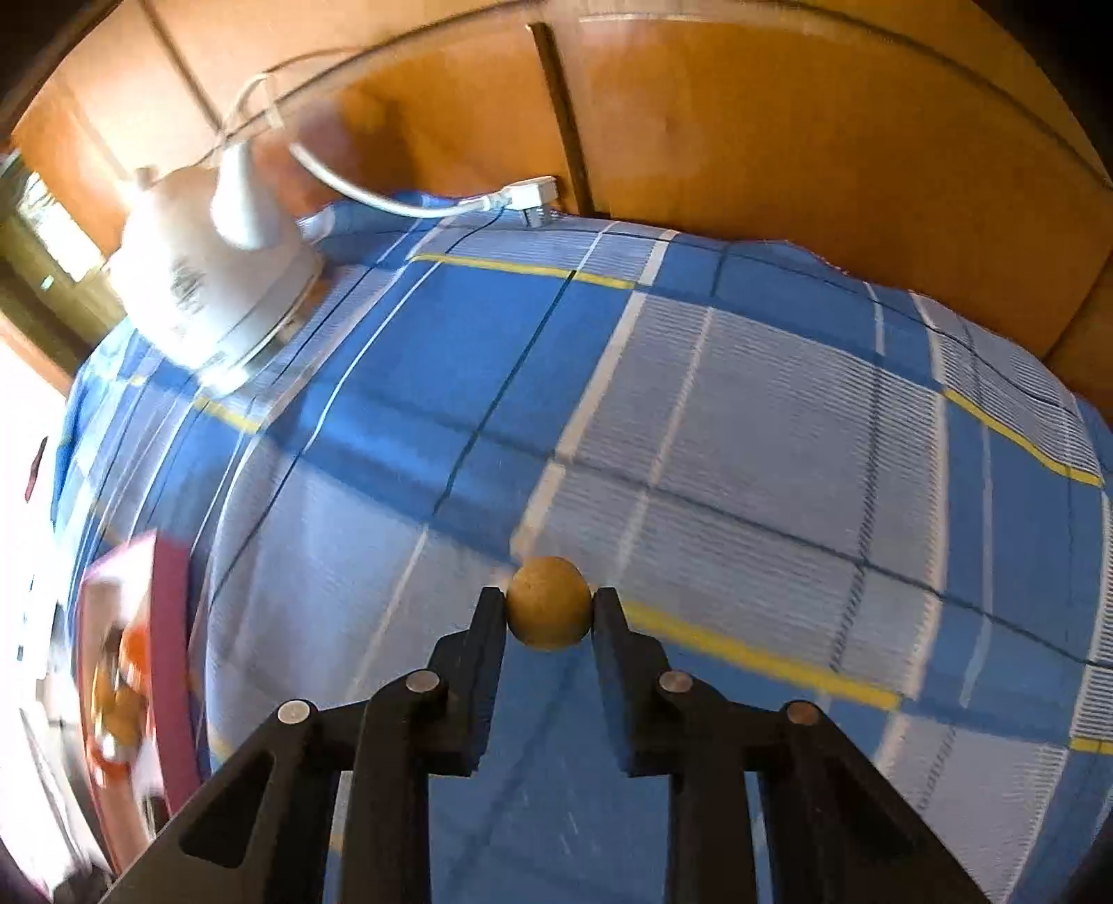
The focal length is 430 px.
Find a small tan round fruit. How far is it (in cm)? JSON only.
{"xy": [550, 594], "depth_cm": 10.9}
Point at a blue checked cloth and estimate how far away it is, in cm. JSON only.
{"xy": [848, 500], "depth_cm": 14.3}
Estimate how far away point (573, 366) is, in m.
0.20
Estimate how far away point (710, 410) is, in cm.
17.2
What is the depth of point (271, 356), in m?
0.26
